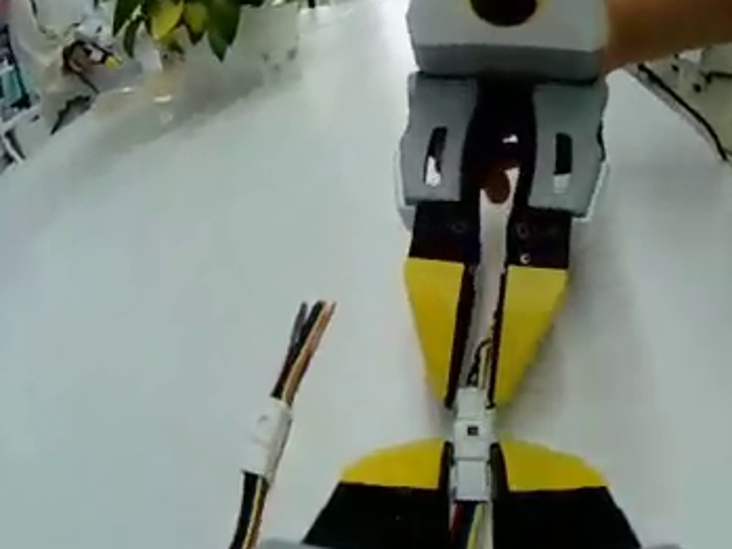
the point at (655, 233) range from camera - 206 mm.
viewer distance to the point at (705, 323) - 154 mm.
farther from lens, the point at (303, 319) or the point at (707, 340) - The point at (303, 319).
